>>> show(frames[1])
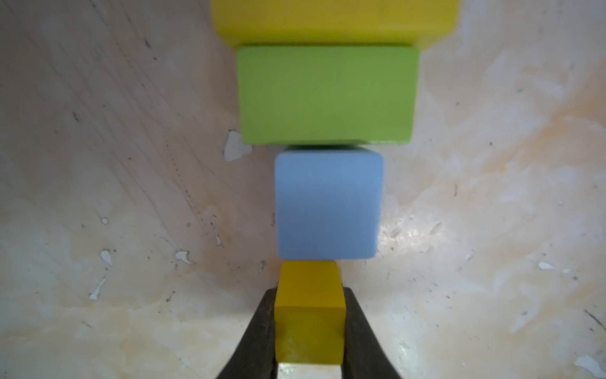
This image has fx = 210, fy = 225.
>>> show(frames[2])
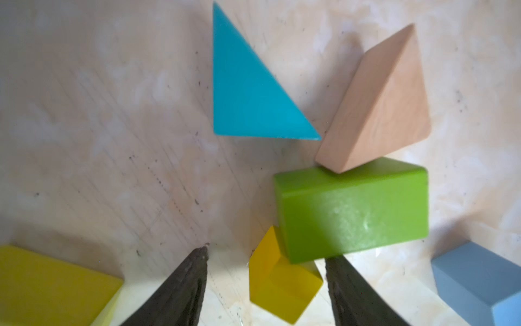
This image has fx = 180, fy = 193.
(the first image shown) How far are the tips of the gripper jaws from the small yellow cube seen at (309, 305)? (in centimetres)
2.8

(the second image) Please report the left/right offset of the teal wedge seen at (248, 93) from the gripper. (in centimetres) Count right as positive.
-0.5

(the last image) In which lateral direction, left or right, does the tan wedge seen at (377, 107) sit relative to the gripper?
right

